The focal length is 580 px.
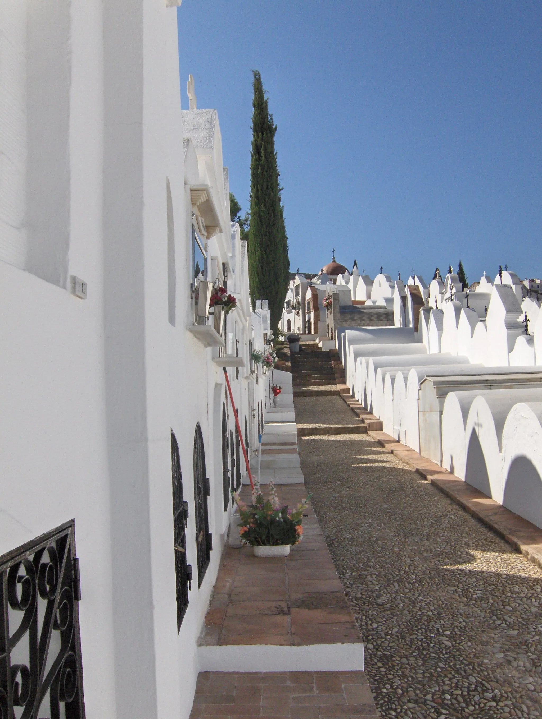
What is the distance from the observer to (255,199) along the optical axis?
29.8 meters

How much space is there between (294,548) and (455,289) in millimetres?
22067

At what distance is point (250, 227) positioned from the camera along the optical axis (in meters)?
30.2

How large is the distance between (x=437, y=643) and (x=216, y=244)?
15.4 feet

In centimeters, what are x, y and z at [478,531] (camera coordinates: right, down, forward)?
(267, 221, 748)

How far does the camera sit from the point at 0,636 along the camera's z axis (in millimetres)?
1590

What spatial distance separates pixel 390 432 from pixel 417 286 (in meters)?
19.7

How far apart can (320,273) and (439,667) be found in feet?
194

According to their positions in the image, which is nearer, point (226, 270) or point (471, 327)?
point (226, 270)

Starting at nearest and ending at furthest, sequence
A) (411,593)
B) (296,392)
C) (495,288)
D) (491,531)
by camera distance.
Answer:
(411,593), (491,531), (495,288), (296,392)

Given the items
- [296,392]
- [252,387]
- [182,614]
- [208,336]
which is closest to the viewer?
[182,614]

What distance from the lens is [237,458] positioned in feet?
30.7

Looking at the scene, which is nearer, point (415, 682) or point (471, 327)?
point (415, 682)

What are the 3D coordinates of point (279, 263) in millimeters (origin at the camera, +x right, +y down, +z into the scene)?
(421, -4994, 30391)

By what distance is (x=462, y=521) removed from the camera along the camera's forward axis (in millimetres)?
7984

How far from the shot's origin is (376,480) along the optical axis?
36.1 ft

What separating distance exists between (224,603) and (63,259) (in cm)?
370

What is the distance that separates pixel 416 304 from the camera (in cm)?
3059

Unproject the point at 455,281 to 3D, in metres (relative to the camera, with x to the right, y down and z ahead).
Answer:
(9.16, -3.87, 28.92)

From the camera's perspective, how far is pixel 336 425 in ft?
60.6

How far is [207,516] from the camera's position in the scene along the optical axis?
5.11 meters

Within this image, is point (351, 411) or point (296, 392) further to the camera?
point (296, 392)

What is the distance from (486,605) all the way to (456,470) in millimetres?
5425
